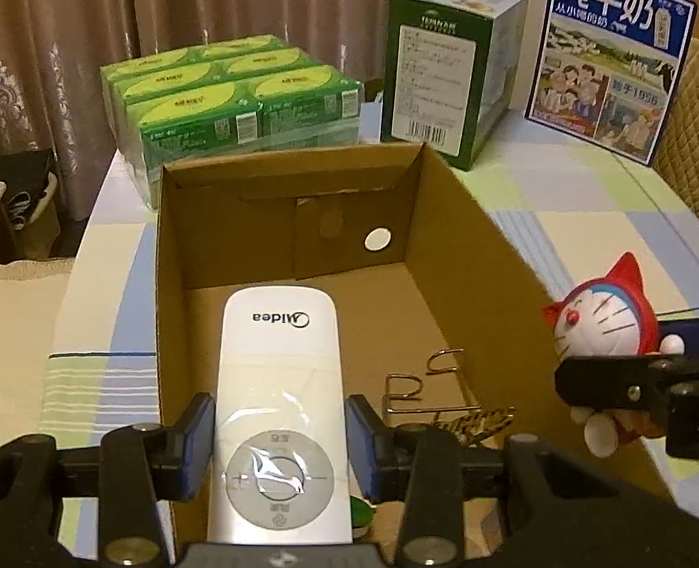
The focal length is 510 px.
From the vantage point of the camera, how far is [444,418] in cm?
35.7

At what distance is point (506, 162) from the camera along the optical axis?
2.139 ft

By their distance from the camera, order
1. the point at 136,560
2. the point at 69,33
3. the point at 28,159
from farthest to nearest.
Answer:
the point at 28,159, the point at 69,33, the point at 136,560

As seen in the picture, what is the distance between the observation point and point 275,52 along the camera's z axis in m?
0.627

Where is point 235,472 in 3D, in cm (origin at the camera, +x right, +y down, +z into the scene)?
(-3.1, 5.3, 13.3)

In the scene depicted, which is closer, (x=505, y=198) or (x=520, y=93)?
(x=505, y=198)

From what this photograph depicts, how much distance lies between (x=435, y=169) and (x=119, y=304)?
29.0cm

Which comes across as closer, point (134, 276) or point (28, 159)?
point (134, 276)

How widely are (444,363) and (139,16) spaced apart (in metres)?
1.313

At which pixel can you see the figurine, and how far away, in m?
[607,325], 0.171 m

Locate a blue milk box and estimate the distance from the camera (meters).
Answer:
(617, 59), 0.626 meters

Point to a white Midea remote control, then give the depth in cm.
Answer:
[279,407], 14.9 cm

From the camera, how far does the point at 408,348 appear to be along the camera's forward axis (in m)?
0.405

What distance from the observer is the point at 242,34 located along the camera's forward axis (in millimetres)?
1398

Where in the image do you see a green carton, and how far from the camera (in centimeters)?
(453,59), 53.5 centimeters

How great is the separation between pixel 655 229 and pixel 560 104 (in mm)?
261

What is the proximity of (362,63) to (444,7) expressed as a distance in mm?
1051

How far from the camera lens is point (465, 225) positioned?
358 millimetres

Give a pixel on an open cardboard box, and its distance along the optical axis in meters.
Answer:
[474, 230], 0.349 meters

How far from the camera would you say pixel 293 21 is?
53.17 inches

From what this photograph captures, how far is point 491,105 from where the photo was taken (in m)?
0.632

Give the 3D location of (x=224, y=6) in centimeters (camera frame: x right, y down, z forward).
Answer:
(-34.4, -81.7, 130.4)
